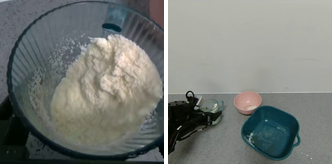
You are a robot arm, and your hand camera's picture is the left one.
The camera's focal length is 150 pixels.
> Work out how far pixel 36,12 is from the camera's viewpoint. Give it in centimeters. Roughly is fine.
About 23 cm
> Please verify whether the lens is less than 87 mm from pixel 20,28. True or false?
False
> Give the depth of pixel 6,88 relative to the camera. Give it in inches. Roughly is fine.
About 7 in
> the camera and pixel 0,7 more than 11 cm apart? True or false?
True
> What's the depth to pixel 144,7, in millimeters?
About 244 mm
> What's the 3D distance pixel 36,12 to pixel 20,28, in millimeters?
About 40 mm
